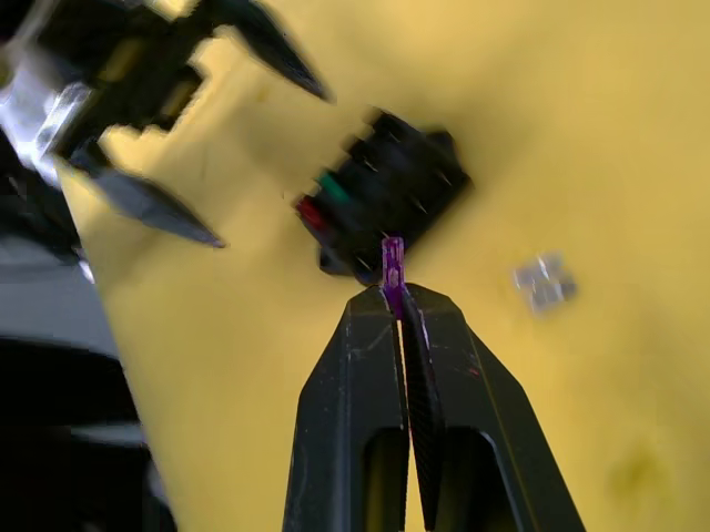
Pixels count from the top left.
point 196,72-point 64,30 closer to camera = Point 64,30.
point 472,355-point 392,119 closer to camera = Point 472,355.
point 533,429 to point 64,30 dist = 0.195 metres.
